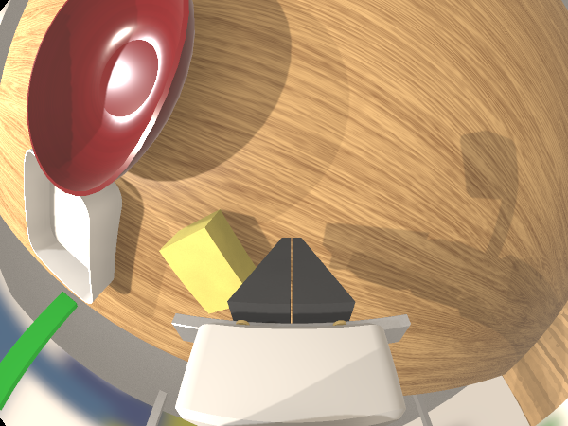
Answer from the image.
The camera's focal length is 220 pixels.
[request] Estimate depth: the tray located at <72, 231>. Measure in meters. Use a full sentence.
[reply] Looking through the camera, the tray located at <72, 231> is about 0.168 meters away.
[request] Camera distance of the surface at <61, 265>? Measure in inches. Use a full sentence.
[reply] The surface at <61, 265> lies at roughly 6.2 inches from the camera.
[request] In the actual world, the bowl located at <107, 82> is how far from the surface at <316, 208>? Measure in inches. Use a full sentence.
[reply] The Euclidean distance from the bowl located at <107, 82> to the surface at <316, 208> measures 8.0 inches.
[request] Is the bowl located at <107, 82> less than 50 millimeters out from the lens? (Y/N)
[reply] N
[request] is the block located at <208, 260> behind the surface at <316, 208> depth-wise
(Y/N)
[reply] N
